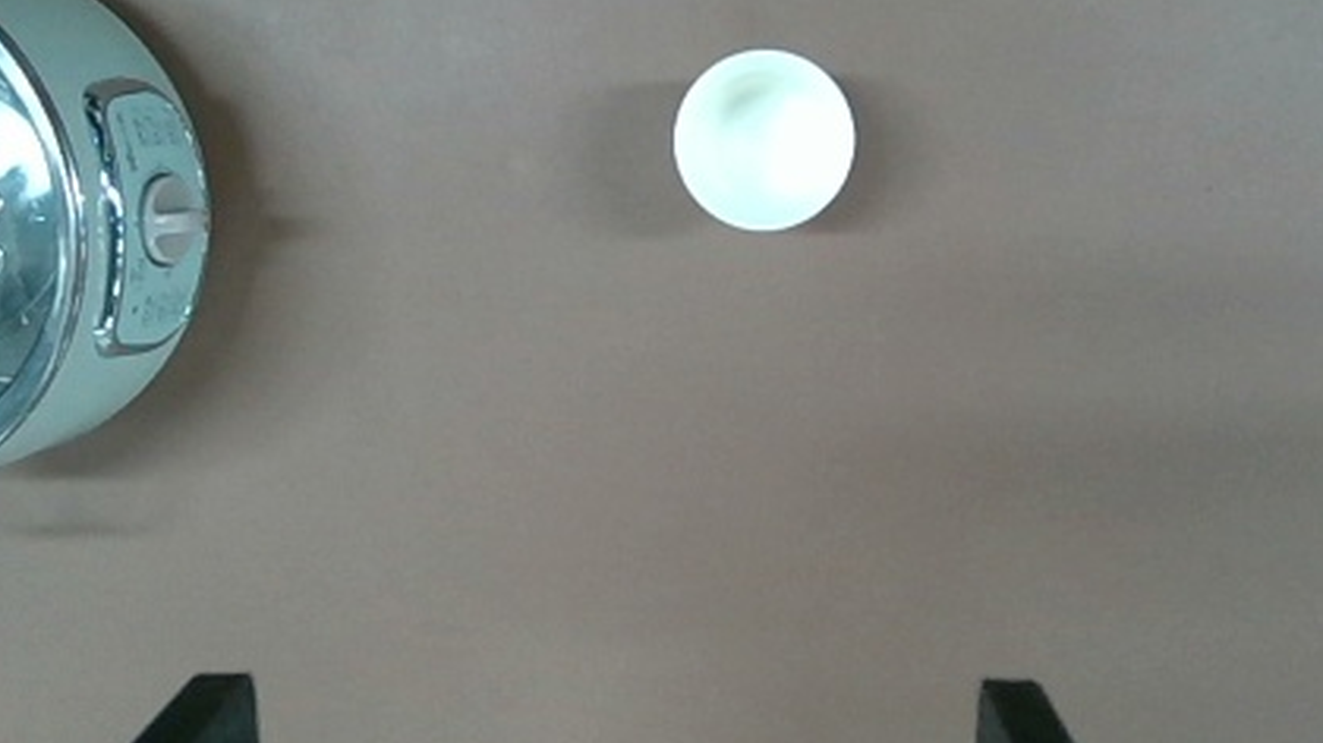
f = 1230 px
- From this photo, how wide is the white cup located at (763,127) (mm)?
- 76 mm wide.
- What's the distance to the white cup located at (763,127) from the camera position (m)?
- 0.524 m or so.
